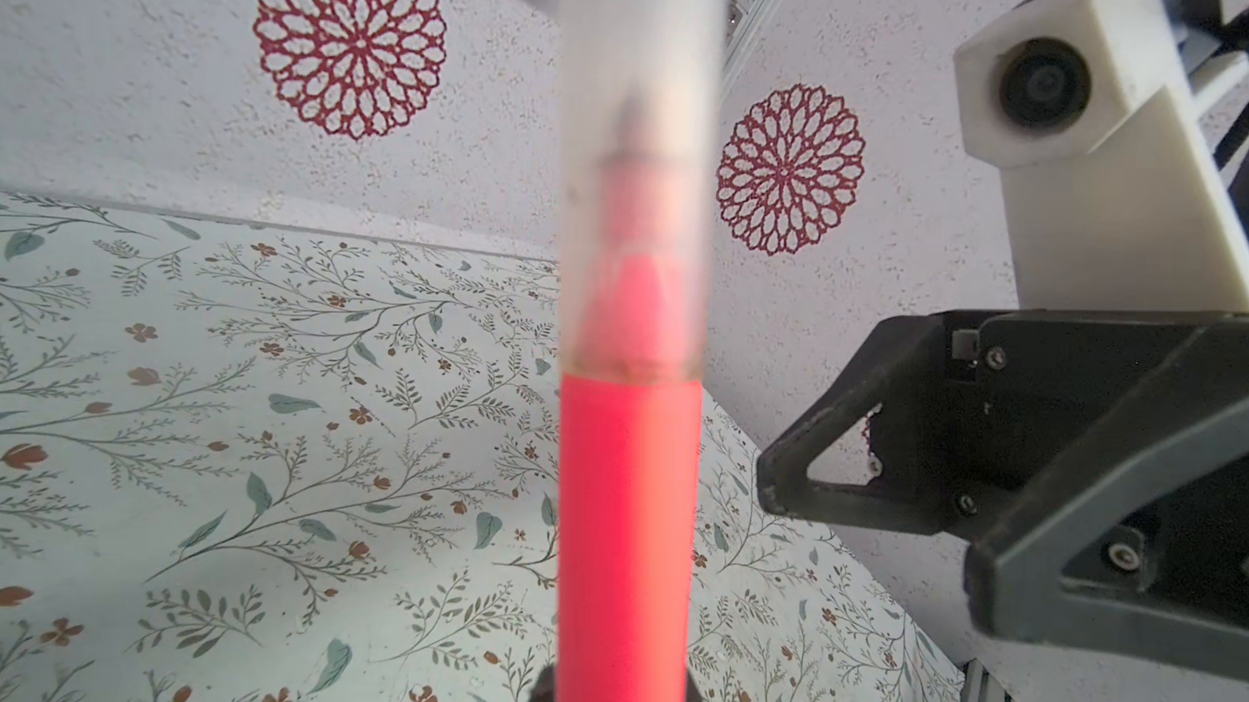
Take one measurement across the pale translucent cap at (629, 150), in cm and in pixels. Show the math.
True size ≈ 1.5 cm
Edge pixels: (562, 150), (715, 151)
Size in the image = √((715 − 562)² + (151 − 150)²) = 153 px
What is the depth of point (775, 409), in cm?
76.8
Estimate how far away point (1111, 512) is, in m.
0.095
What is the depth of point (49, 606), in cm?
23.8
